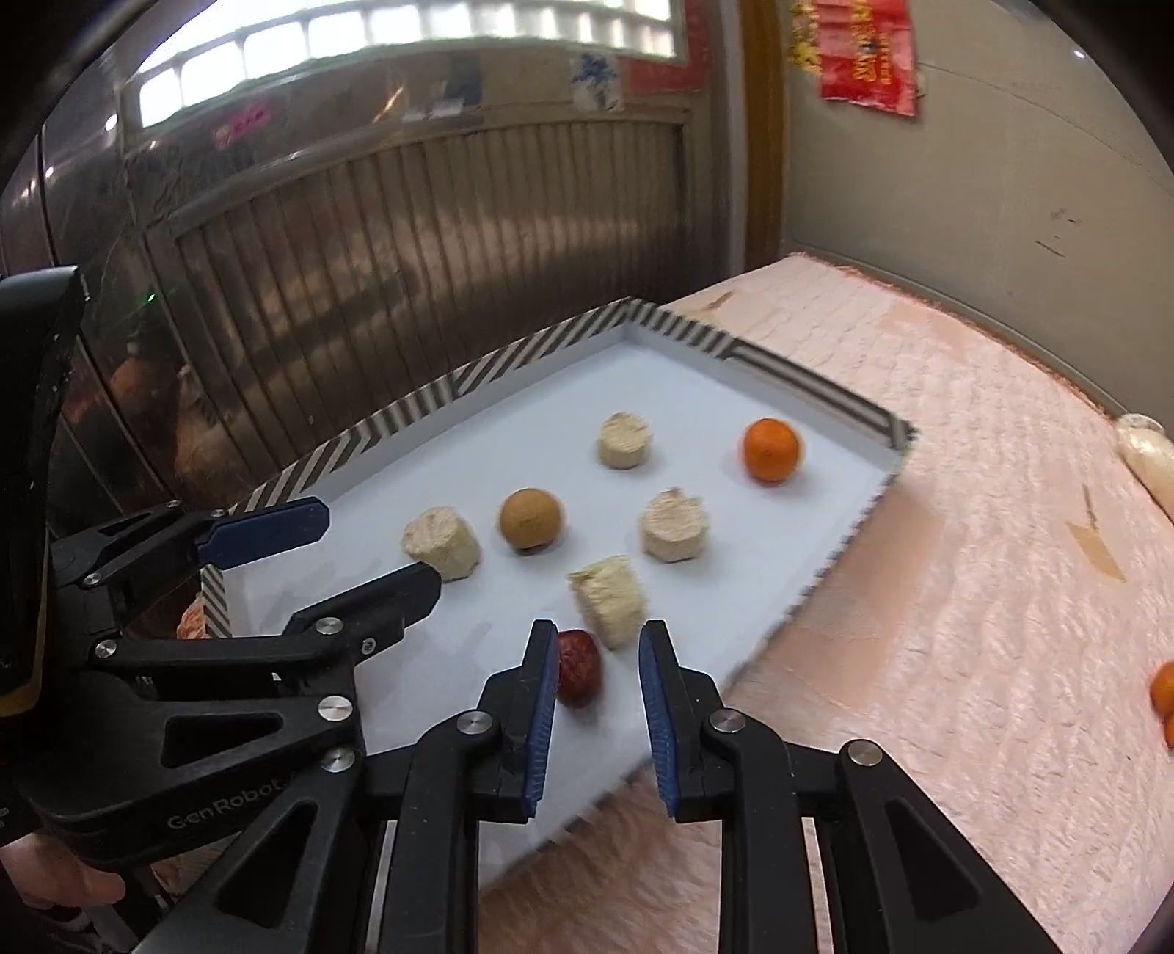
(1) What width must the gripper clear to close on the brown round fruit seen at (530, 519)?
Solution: 1.1 in
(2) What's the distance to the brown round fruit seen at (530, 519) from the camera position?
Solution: 7.4 in
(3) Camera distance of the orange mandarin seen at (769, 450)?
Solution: 8.0 in
